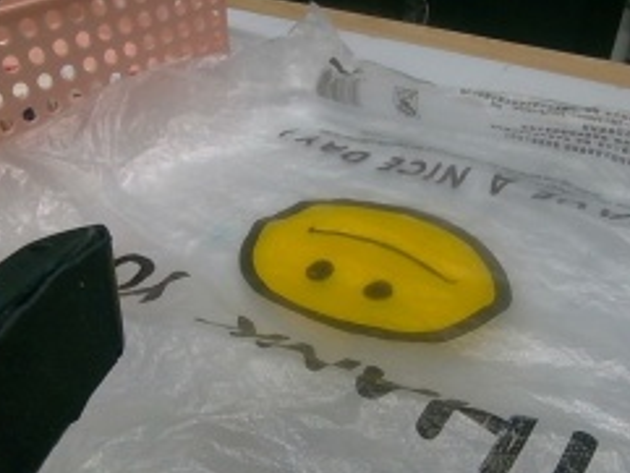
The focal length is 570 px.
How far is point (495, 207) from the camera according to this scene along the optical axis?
271 mm

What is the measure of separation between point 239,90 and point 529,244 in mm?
207

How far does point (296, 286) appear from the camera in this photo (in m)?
0.23

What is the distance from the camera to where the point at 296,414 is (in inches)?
7.39

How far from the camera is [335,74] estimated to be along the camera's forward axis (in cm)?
35.0

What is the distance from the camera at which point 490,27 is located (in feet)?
5.94

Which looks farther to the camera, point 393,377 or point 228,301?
point 228,301

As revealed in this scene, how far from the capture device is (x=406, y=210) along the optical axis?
273 mm

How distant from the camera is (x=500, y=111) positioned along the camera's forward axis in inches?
12.79

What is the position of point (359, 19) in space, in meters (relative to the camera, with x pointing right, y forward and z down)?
(0.044, 0.551, -0.213)

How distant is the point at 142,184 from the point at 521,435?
8.74 inches

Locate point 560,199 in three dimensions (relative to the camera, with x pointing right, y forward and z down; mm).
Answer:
(121, 272, -18)

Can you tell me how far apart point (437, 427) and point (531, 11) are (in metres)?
1.76

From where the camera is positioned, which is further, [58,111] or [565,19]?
[565,19]

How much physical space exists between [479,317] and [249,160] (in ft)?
0.53

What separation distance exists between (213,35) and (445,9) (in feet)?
5.65

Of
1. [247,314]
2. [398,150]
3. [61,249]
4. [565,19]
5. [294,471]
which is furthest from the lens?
[565,19]

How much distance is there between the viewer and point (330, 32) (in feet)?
1.18

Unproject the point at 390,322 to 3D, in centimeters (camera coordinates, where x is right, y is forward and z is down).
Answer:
(2.9, 21.2, 3.2)

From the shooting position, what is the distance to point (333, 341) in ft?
0.68

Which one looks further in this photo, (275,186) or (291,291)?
(275,186)

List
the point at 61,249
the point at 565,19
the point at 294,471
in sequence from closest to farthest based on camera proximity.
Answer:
the point at 61,249, the point at 294,471, the point at 565,19

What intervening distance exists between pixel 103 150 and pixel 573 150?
0.26m
